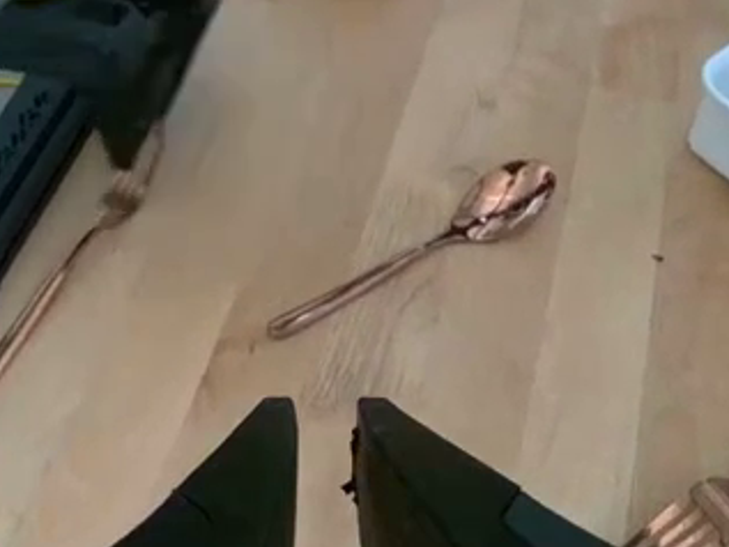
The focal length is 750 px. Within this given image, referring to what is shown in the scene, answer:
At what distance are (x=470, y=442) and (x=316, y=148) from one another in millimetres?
175

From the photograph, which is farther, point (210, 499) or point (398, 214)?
point (398, 214)

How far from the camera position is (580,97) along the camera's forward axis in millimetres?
438

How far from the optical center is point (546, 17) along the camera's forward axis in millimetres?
470

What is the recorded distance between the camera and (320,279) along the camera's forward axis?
0.36m

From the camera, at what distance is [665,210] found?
1.317 feet

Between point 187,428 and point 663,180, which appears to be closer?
point 187,428

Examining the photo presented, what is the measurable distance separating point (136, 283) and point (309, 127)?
0.428ft

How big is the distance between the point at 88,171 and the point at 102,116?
0.190ft

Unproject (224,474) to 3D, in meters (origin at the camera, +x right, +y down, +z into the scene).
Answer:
(-0.014, 0.021, 0.075)

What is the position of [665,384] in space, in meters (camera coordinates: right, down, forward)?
(0.133, 0.050, 0.350)

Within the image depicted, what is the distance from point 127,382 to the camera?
1.066 feet

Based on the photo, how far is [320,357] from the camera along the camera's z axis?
34.1 cm

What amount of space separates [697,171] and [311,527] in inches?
10.84

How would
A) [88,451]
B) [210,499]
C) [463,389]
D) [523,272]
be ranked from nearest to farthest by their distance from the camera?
[210,499] < [88,451] < [463,389] < [523,272]

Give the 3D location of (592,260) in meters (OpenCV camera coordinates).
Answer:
(0.109, -0.006, 0.382)

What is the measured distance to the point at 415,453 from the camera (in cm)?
8.4

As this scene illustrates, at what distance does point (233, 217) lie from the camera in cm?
37.6

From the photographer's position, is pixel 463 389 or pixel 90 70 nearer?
pixel 90 70

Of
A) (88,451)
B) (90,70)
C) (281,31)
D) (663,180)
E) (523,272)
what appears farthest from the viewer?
(281,31)

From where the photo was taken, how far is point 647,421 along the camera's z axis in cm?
34.0

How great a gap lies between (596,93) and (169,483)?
1.032ft

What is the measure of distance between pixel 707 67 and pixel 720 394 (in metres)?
0.16
